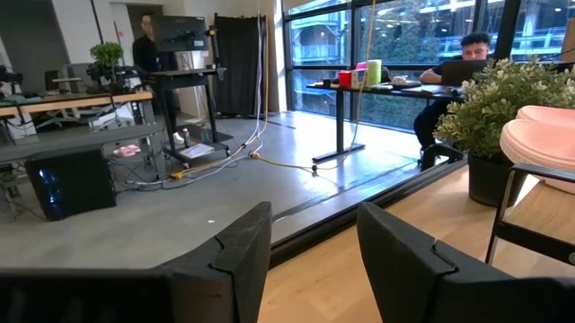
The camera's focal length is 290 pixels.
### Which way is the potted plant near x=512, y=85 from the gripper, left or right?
Right.

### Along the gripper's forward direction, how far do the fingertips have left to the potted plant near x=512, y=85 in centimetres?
~31.3 centimetres.

